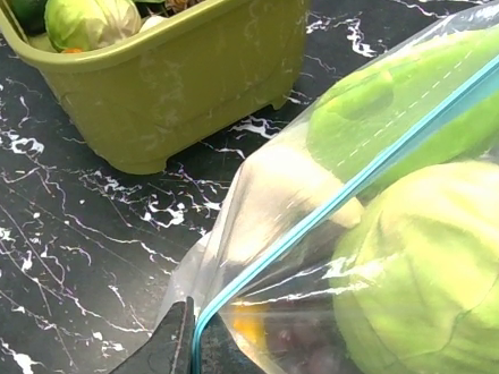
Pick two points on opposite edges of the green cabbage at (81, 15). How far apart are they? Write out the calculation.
Physical size ~ 9.6 cm
Endpoints: (44, 15), (138, 15)
Apparent size = 138 - 44 = 94 px
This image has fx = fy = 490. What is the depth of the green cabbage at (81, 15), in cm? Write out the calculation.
Depth = focal length * physical size / apparent size = 490 * 9.6 / 94 = 50.0 cm
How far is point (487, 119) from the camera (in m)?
0.187
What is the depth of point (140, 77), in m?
0.376
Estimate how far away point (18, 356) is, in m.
0.431
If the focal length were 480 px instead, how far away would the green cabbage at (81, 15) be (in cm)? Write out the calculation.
Depth = focal length * physical size / apparent size = 480 * 9.6 / 94 = 49.0 cm
